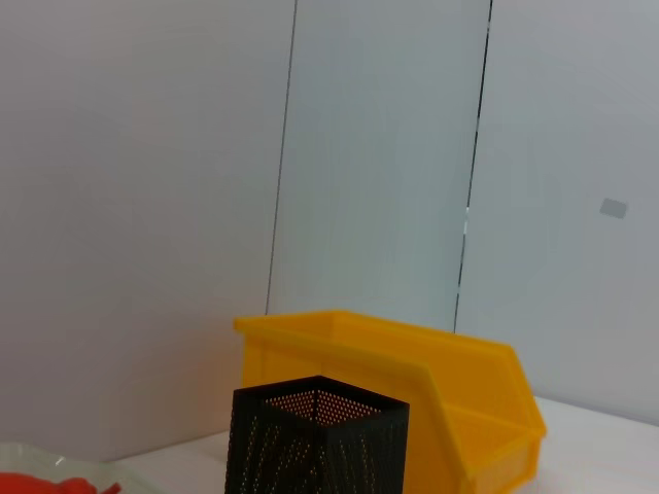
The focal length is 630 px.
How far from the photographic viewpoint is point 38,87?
0.42 metres

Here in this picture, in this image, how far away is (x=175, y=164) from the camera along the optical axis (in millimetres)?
512

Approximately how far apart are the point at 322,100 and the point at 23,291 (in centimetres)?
34.8

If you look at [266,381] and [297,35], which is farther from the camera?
[297,35]

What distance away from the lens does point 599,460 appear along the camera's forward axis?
614mm

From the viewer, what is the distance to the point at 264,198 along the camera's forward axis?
0.59 meters

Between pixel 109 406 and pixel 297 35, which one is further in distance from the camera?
pixel 297 35

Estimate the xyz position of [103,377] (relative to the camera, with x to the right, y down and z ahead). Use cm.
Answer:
(-16.8, 9.8, 48.4)

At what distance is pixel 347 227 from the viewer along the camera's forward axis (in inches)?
27.56

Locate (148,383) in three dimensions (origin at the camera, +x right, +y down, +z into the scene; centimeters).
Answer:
(-14.2, 11.0, 51.7)

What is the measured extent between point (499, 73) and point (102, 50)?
598 mm

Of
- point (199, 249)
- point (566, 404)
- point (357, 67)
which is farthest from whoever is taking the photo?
point (566, 404)

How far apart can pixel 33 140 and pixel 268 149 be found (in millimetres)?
222

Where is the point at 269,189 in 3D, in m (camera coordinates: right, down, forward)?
(-0.051, -0.057, 0.599)

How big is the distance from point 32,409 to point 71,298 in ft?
0.26

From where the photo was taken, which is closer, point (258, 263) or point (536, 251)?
point (258, 263)

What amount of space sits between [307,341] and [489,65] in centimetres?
59.2

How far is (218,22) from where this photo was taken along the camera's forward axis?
532 mm

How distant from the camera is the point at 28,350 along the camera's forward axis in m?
0.44

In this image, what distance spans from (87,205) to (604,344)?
0.64m

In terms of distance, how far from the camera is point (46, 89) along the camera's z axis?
0.43m

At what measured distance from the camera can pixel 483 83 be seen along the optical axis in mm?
897

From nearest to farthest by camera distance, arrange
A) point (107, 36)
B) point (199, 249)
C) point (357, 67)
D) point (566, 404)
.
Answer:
point (107, 36), point (199, 249), point (357, 67), point (566, 404)
